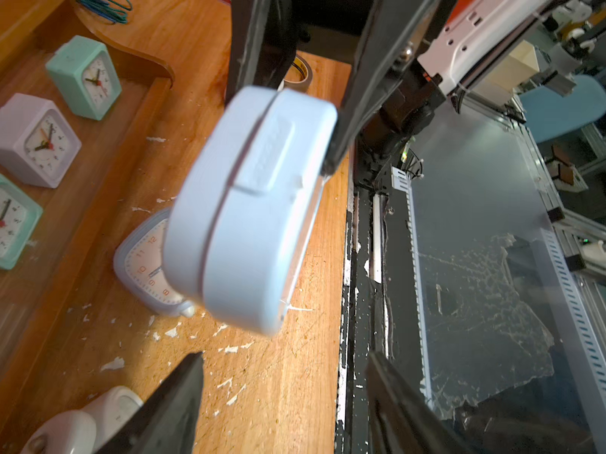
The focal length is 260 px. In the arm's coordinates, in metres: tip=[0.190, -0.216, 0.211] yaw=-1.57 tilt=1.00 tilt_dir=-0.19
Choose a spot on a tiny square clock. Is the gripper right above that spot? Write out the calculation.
Tiny square clock: at (28, 139)
Spot straight below the gripper: (225, 367)
Error right in the picture ≈ -0.197 m
Error up in the picture ≈ 0.165 m
Picture right, in the arm's axes = (cos(yaw), sin(yaw)) = (cos(-1.57), sin(-1.57)) = (0.001, -1.000)
Picture up, in the arm's axes = (-sin(yaw), cos(yaw)) = (1.000, 0.001)
Move = error right * picture right + error up * picture up = -0.197 * (0.001, -1.000) + 0.165 * (1.000, 0.001) = (0.165, 0.197) m
Goal = tip + move = (0.190, -0.216) + (0.165, 0.197) = (0.355, -0.019) m
Length of the move = sqrt(0.165^2 + 0.197^2) = 0.257 m
Lined up (within 0.02 m)? 0.257 >= 0.02, so no
